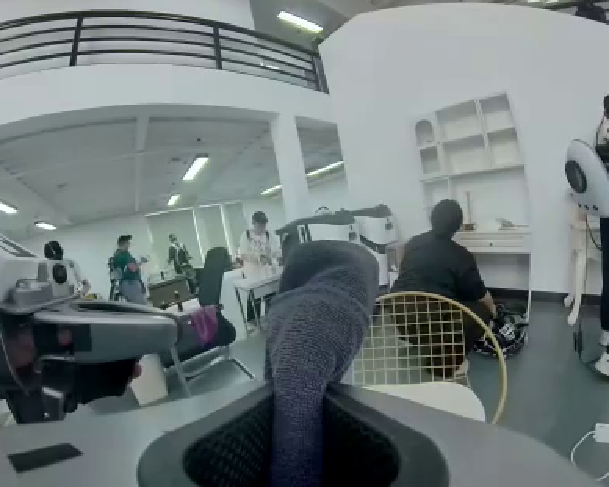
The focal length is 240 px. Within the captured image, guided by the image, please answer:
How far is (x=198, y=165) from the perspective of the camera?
11.870 ft

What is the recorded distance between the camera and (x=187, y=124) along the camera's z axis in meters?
2.788

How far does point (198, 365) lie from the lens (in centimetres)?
184.7

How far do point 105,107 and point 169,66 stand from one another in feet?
2.323

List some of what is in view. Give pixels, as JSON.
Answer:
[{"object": "dark cloth", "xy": [313, 313]}]

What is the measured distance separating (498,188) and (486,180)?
0.454 ft

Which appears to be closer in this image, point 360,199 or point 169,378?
point 169,378

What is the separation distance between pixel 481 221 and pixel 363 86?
6.822 ft

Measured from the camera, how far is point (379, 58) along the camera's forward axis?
2.427 metres

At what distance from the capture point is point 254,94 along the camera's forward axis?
2412mm

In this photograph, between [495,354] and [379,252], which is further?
[379,252]

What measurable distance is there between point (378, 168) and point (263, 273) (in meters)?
1.869

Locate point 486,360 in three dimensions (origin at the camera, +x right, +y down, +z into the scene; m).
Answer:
(1.193, 0.737, 1.220)

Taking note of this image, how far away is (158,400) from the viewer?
1388mm

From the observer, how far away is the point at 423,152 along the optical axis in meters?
2.275

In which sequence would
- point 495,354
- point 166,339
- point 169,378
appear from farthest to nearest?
point 169,378 → point 495,354 → point 166,339

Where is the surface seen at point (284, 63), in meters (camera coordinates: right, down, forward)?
(-0.265, -2.478, 2.889)

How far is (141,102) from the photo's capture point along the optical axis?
5.627 feet
